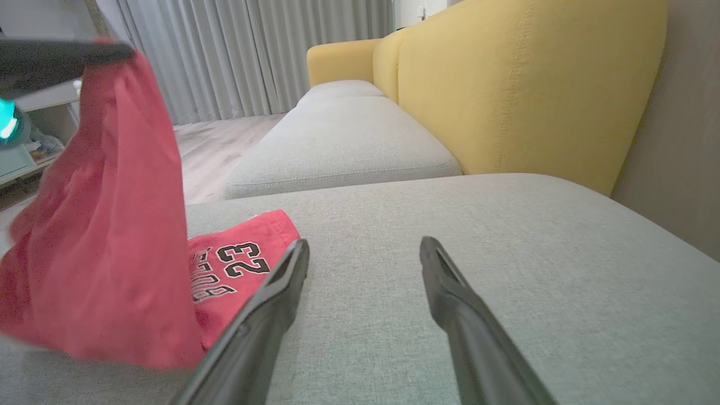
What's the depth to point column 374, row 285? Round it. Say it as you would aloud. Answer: twenty-three centimetres
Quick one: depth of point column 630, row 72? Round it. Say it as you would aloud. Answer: forty-six centimetres
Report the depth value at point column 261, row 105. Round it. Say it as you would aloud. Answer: three hundred thirty-four centimetres
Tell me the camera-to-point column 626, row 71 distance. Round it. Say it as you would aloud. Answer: forty-six centimetres
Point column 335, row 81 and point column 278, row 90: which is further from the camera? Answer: point column 278, row 90
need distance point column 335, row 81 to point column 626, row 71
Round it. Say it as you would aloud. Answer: two hundred thirty-two centimetres
